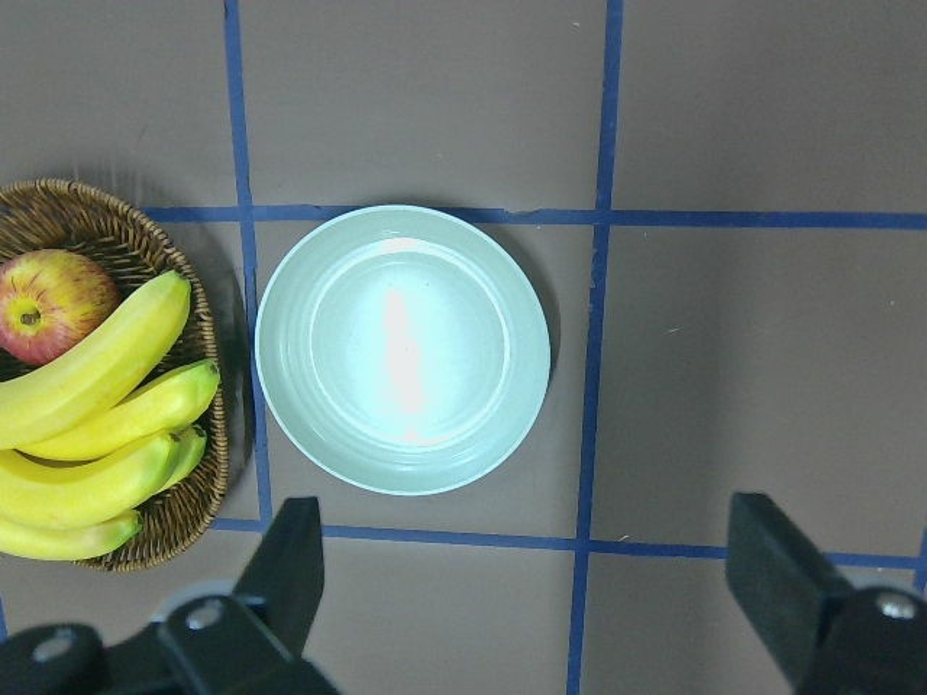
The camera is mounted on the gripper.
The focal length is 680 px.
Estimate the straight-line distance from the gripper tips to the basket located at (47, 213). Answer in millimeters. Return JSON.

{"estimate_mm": 433}

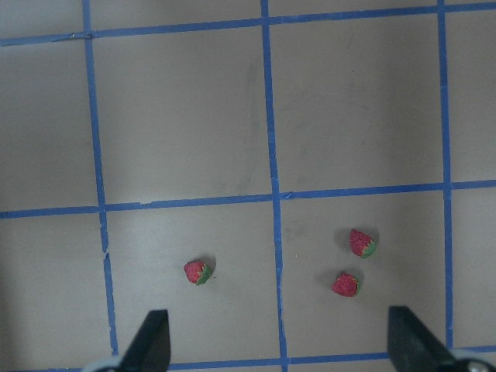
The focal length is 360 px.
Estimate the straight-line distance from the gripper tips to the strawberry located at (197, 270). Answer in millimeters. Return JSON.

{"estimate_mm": 338}

